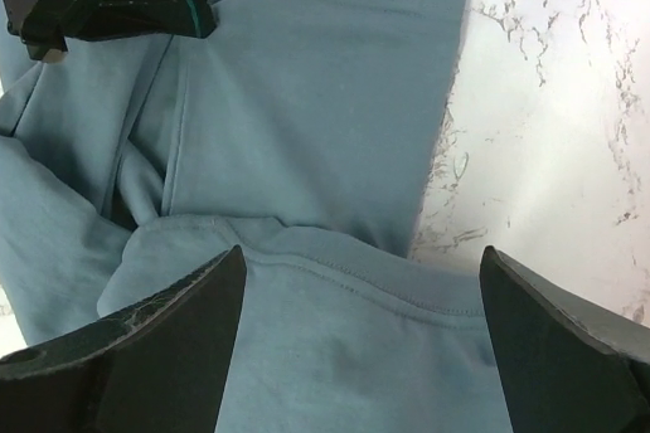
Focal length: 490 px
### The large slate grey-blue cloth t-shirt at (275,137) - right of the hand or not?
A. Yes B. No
B. No

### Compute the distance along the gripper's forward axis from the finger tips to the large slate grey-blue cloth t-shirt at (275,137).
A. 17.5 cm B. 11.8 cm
B. 11.8 cm

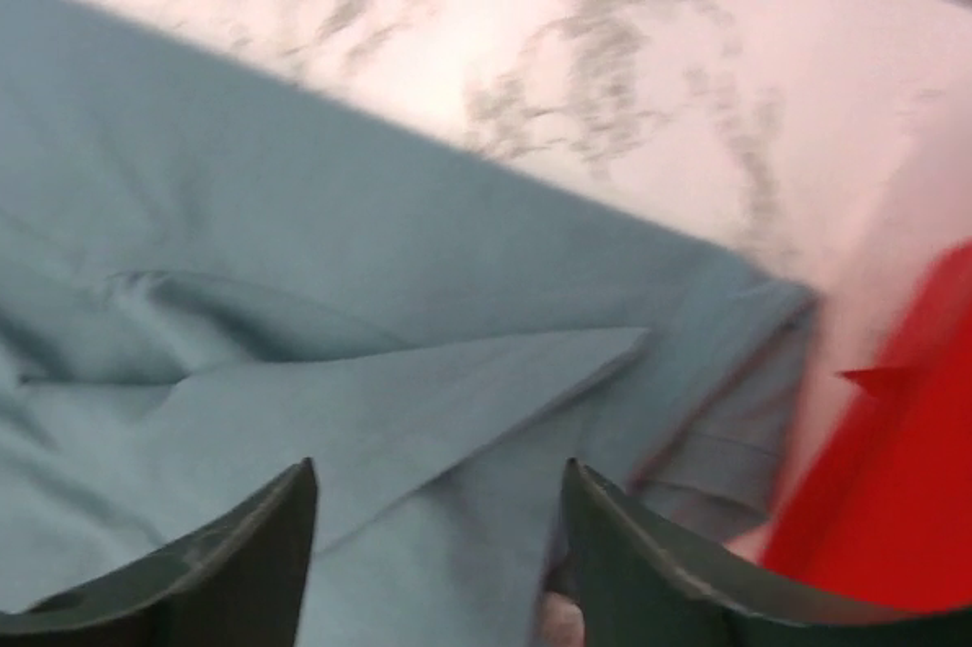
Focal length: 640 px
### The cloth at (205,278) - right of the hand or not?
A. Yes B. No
B. No

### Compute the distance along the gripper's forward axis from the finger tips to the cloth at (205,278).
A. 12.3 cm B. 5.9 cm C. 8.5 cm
A. 12.3 cm

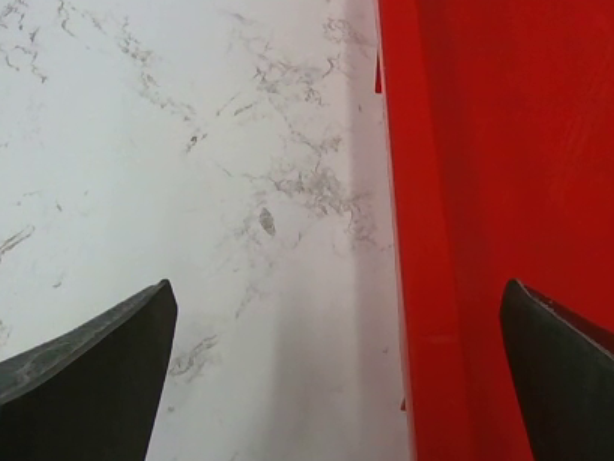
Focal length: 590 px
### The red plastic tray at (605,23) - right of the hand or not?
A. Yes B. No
A. Yes

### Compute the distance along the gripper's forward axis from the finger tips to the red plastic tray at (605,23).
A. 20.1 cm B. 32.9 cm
A. 20.1 cm

